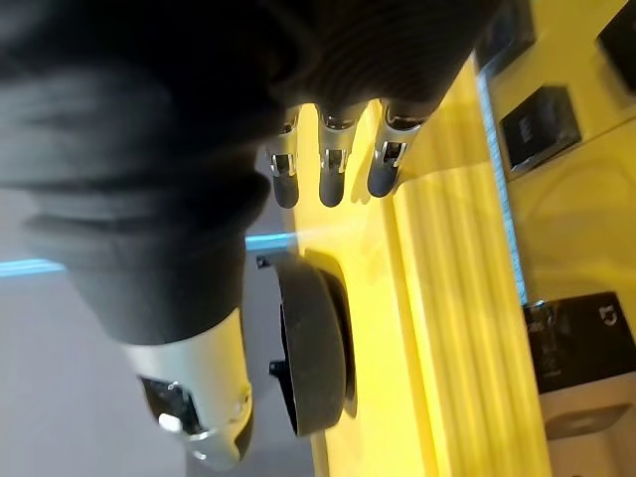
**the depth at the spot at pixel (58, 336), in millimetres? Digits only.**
746

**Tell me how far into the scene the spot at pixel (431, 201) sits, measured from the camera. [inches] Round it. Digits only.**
6

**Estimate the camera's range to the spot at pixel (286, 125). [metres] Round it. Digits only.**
0.12

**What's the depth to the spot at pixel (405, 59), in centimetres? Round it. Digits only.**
6

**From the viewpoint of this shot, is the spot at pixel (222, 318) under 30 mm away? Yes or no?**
no

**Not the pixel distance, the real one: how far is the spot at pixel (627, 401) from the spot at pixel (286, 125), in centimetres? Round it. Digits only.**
61

